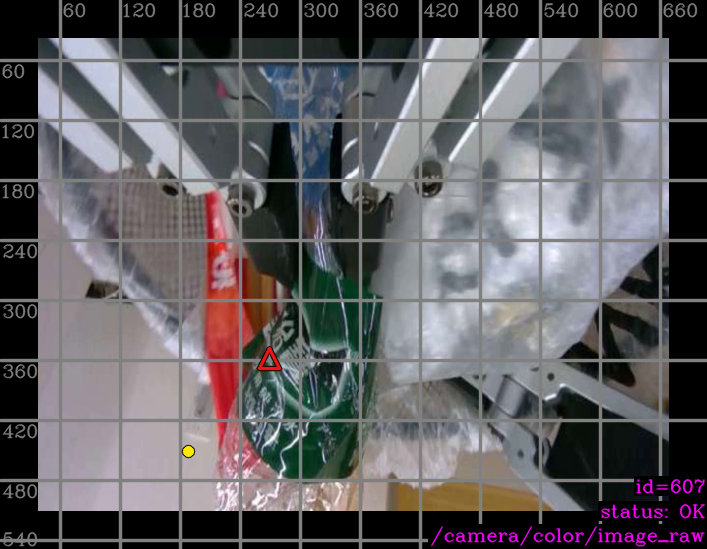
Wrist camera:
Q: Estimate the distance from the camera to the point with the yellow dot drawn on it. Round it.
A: 43 inches.
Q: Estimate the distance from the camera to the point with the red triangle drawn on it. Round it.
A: 4 inches.
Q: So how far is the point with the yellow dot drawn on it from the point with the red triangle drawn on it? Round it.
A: 47 inches.
